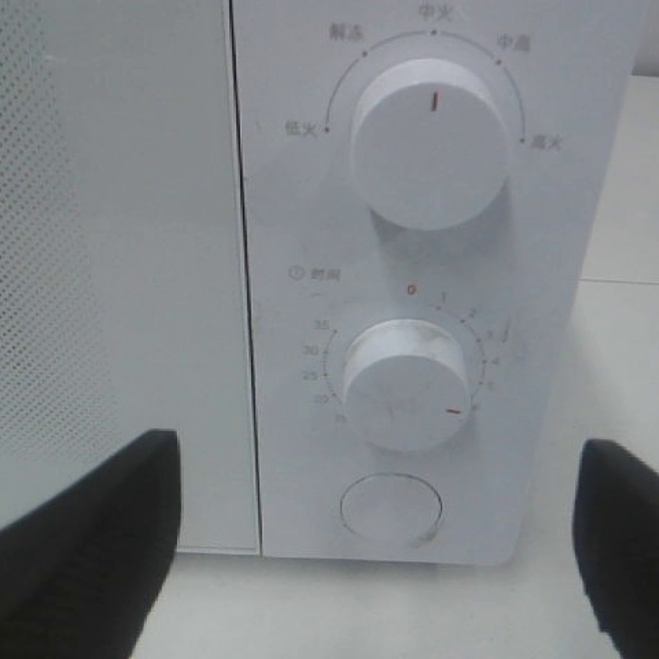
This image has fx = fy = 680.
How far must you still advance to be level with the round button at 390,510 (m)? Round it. 0.10 metres ahead.
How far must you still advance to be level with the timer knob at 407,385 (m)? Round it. 0.07 metres ahead.
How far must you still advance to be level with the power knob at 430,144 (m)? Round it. 0.06 metres ahead.
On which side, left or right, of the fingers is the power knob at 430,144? right
